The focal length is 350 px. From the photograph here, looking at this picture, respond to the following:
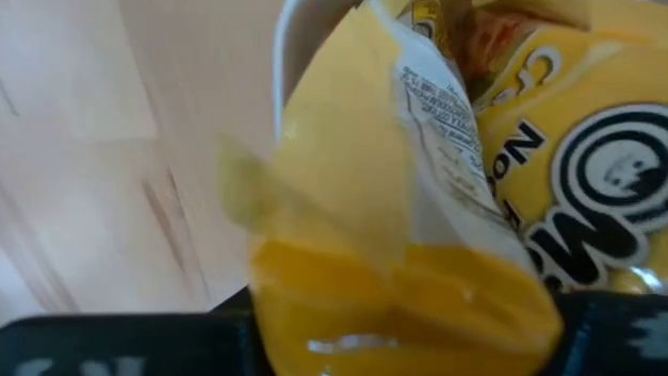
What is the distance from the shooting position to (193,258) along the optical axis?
0.203 meters

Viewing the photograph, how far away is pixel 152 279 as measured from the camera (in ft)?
0.694

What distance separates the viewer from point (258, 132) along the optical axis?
0.165 meters

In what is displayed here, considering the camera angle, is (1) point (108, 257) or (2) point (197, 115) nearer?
(2) point (197, 115)

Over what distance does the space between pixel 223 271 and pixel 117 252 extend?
0.204 feet

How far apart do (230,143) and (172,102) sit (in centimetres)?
3.2

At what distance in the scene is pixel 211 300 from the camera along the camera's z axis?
0.219 meters

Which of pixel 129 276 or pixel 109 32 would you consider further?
pixel 129 276

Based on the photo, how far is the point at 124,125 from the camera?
165mm

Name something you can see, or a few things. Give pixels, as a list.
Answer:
- yellow packet (419, 210)

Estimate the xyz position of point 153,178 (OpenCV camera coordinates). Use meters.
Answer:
(-0.093, -0.005, 0.179)

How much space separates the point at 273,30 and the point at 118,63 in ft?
0.232

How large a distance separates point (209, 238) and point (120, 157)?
2.41 inches

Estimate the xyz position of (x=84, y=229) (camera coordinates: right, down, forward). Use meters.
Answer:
(-0.141, 0.023, 0.195)

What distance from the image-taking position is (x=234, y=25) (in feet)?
0.470

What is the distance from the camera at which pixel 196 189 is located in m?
0.181

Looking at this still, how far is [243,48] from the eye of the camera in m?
0.147

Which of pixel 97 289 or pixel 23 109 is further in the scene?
pixel 97 289
